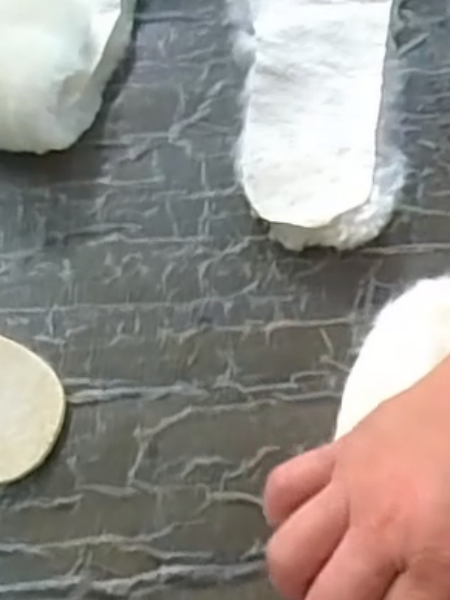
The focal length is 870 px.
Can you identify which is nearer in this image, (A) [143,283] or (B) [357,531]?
(B) [357,531]

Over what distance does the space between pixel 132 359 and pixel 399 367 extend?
12.0cm

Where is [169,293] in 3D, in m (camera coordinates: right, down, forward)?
(-0.027, -0.004, 0.419)

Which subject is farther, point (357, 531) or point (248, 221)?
point (248, 221)

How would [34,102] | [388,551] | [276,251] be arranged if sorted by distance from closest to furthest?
[388,551] < [34,102] < [276,251]

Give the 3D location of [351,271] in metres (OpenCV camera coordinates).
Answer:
(0.061, -0.014, 0.425)

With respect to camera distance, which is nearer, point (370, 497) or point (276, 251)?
point (370, 497)

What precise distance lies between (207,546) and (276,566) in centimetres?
6.1

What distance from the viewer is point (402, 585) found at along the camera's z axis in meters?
0.310

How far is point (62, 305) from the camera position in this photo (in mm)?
412

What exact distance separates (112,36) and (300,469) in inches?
9.20

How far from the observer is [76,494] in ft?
1.281

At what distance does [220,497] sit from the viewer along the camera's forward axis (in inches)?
15.45

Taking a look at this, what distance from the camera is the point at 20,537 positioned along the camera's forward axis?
0.384 meters

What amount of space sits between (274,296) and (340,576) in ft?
0.461

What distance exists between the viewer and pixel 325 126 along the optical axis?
0.429 m

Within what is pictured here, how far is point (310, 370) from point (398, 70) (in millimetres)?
164

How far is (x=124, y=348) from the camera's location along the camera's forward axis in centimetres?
40.8

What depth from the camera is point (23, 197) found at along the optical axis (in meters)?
0.427

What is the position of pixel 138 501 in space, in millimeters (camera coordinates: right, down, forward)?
(-39, 88, 391)

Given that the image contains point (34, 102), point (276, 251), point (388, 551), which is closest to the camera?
point (388, 551)

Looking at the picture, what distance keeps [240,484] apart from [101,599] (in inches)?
2.99

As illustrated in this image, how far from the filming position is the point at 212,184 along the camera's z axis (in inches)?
17.06
